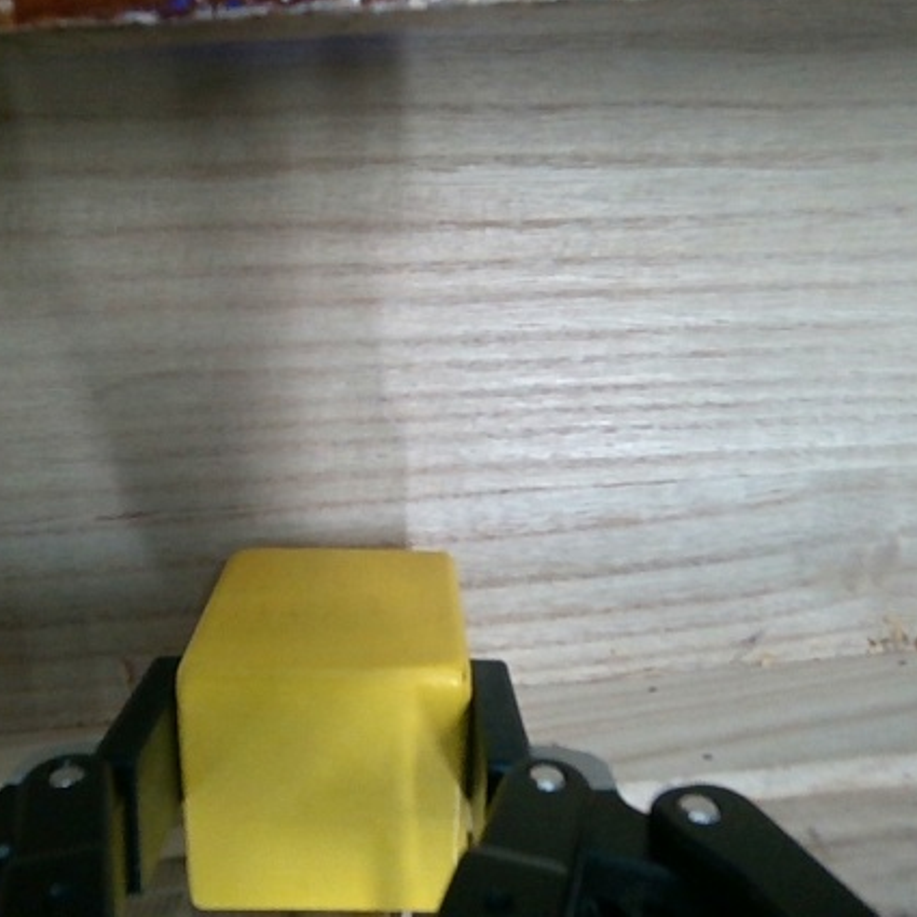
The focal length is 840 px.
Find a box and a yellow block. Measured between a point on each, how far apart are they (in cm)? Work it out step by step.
Box: at (650, 307), depth ≈ 19.3 cm
Yellow block: at (324, 674), depth ≈ 13.4 cm
Difference in the image plane ≈ 9.7 cm
Depth difference = 19.3 − 13.4 = 5.9 cm
Distance = √(difference in the image plane² + depth difference²) = √(9.7² + 5.9²) = 11.4 cm
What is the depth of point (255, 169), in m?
0.178
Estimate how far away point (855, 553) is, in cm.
21.4
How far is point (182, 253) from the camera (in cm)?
18.1
